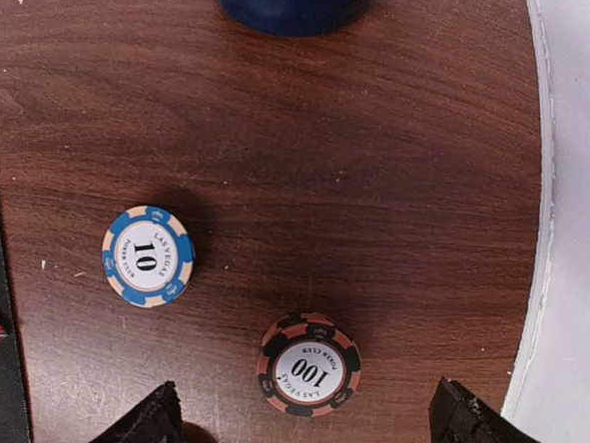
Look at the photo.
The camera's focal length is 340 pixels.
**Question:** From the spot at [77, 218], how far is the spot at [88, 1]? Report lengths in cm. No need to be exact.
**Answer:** 12 cm

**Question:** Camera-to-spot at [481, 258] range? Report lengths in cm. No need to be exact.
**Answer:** 14 cm

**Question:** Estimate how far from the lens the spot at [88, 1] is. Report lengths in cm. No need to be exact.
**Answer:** 14 cm

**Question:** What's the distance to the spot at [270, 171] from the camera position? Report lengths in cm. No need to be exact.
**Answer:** 14 cm

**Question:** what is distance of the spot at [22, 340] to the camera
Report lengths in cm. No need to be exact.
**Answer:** 13 cm

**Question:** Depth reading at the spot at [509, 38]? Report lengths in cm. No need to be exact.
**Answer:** 15 cm

